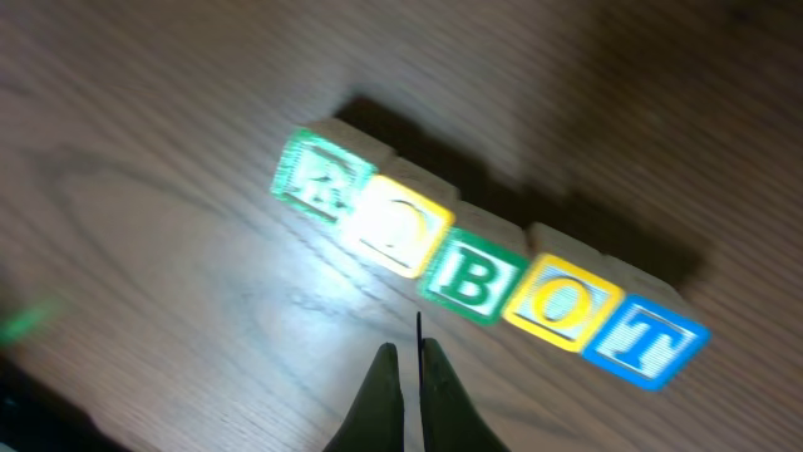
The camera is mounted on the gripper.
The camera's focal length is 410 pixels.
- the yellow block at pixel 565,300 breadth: 3.0 cm
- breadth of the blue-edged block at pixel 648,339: 3.0 cm
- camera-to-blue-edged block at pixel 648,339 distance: 13.4 cm
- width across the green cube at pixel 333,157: 3.0 cm
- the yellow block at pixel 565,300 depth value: 13.5 cm
